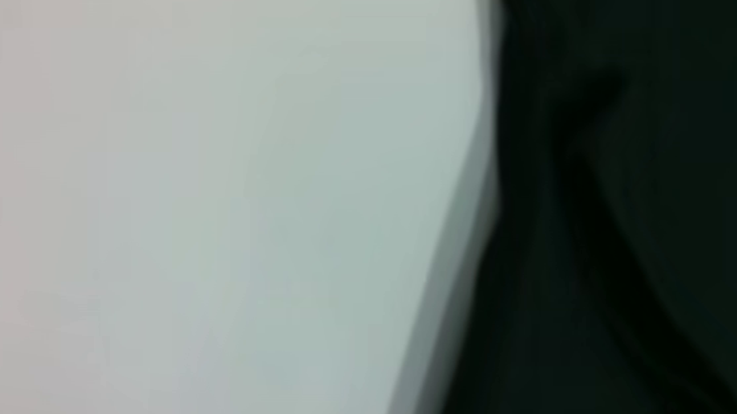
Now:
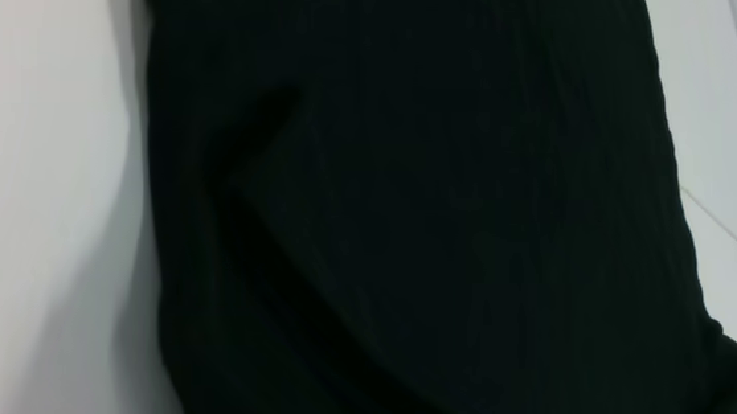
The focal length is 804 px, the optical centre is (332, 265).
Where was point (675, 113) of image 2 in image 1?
out of view
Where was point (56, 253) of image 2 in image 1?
[435, 184]
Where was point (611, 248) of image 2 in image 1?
out of view
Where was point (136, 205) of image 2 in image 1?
[486, 157]
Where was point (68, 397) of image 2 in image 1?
[437, 295]
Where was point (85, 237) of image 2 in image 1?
[453, 176]
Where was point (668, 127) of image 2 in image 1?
out of view
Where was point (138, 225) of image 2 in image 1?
[486, 173]
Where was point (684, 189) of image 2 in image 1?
out of view
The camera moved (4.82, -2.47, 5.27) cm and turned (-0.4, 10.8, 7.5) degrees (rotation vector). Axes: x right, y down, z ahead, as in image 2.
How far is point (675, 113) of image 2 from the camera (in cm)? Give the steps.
Match in image 1: out of view, so can't triangulate
Depth ~ 69.3 cm
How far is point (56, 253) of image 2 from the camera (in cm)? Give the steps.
Match in image 1: (435, 184)
Lens distortion: small
Corrected for the turn = (435, 184) rotated by (0.4, -10.8, -7.5) degrees = (272, 176)
Parallax in x = 272 - 56 = 216 px
Pixels from centre = 272 - 332 = -60 px
Depth = (focal length * move right - pixels from centre * move ahead) / parallax = (804 * 4.82 - (-60) * 5.27) / 216 = (3875.28 - (-316.2)) / 216 = 4191.48 / 216 = 19.4 cm
